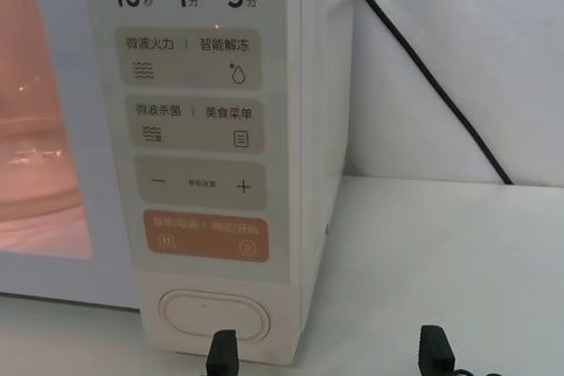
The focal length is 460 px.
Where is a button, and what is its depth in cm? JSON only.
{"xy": [199, 314], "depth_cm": 23.1}
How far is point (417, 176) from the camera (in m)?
0.493
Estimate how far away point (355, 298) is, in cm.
31.3
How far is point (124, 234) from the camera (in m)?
0.219
